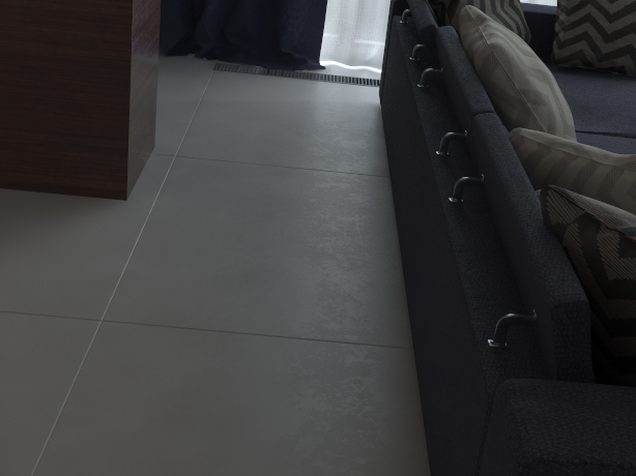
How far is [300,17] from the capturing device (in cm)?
420

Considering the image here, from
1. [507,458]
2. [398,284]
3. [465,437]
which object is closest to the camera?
[507,458]

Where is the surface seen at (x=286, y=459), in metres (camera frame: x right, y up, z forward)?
(-0.06, -0.43, 1.88)

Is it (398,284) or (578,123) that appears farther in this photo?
(578,123)

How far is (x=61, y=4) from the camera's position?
256 centimetres

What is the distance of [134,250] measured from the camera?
8.42 ft

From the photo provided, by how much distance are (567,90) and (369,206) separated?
0.86 m

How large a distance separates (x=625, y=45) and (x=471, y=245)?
79.6 inches

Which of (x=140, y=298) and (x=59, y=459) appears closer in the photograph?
(x=59, y=459)

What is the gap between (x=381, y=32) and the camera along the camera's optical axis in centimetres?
429

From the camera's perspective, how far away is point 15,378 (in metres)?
2.02

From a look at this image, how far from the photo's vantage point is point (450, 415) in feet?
5.46

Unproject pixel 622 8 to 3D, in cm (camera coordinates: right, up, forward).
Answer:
(119, 89, 348)

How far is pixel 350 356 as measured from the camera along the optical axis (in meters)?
2.21

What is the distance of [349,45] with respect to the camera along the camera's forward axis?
4325mm

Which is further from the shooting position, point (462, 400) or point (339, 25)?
point (339, 25)

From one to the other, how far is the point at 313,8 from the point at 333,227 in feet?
5.69

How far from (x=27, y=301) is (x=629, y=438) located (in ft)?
5.09

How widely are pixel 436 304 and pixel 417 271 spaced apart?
325mm

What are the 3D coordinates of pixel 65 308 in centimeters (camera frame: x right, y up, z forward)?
(-61, -17, 228)

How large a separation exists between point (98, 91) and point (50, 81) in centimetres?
14

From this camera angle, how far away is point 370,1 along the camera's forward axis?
4.24m

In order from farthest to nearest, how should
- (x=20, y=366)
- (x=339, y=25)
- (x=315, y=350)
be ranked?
1. (x=339, y=25)
2. (x=315, y=350)
3. (x=20, y=366)
